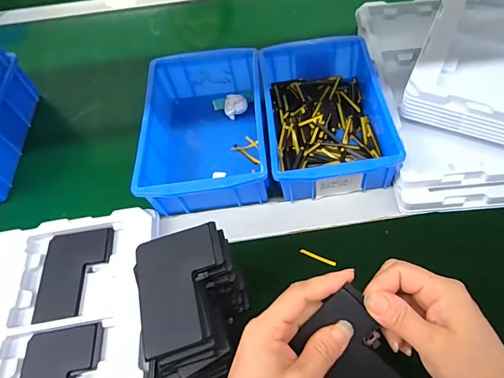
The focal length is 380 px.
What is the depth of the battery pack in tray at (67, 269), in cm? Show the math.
Edge pixels: (112, 228), (32, 323)
Actual size: about 12.4 cm
Apparent size = sqrt((112 - 32)^2 + (323 - 228)^2) = 124 px
Distance from the camera = focal length * actual size / apparent size = 380 * 12.4 / 124 = 38.0 cm
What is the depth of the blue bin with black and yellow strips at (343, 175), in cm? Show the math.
Edge pixels: (318, 38), (341, 193)
Actual size: about 18.5 cm
Apparent size = sqrt((341 - 318)^2 + (193 - 38)^2) = 157 px
Distance from the camera = focal length * actual size / apparent size = 380 * 18.5 / 157 = 44.8 cm
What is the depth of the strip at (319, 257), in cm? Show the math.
Edge pixels: (299, 250), (336, 265)
Actual size: about 4.0 cm
Apparent size = sqrt((336 - 299)^2 + (265 - 250)^2) = 40 px
Distance from the camera = focal length * actual size / apparent size = 380 * 4.0 / 40 = 38.0 cm
